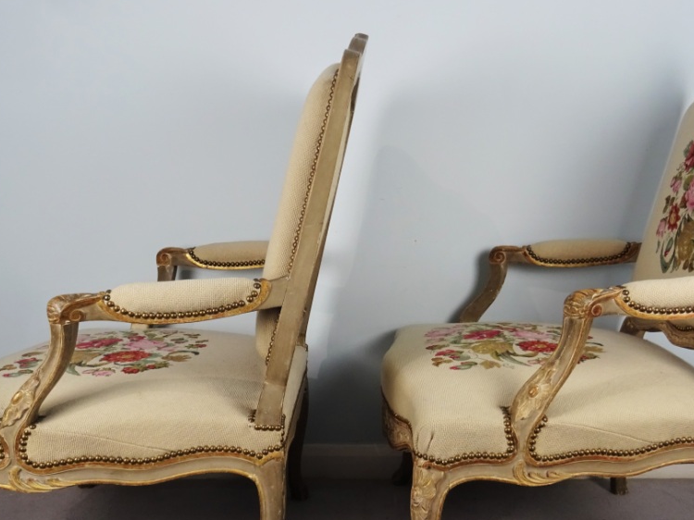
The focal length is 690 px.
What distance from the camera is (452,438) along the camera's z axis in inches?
44.2

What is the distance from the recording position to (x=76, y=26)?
173 cm

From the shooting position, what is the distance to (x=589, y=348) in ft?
4.53

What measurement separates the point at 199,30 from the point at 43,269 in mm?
732

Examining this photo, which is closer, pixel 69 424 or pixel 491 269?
pixel 69 424

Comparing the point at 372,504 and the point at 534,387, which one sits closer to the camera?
the point at 534,387

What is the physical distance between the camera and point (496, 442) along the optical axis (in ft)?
3.71

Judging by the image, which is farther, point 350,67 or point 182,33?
point 182,33

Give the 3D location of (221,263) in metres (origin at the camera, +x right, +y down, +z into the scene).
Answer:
(-0.30, 0.01, 1.66)

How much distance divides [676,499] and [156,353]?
1395mm

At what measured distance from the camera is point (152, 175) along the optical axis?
1780 mm

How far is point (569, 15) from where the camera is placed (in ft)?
5.67

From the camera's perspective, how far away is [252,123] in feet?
5.77

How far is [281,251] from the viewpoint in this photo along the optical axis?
1.18m

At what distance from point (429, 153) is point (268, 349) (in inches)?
32.0

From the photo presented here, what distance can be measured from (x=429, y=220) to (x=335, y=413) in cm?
59

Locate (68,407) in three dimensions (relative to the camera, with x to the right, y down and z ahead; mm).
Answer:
(-462, 246, 1134)

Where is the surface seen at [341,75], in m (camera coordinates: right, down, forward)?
(-0.01, -0.29, 1.12)

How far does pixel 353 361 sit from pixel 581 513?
27.6 inches

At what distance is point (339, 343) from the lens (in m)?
1.84

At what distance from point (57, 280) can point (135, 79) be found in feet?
1.84
